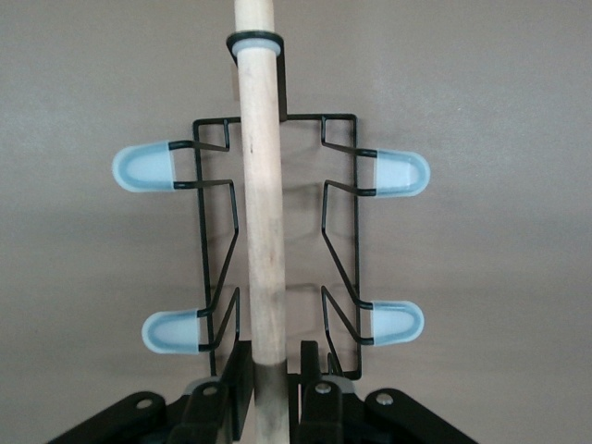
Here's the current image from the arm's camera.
camera to the rod at (261, 231) distance pls
(in metres)
(Use 'absent' if it's out of view.)

Somewhere near 0.126 m.

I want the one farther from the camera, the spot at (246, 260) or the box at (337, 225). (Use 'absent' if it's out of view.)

absent

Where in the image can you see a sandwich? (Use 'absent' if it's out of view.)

absent

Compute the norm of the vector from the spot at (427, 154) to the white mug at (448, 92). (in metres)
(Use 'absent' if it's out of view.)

absent

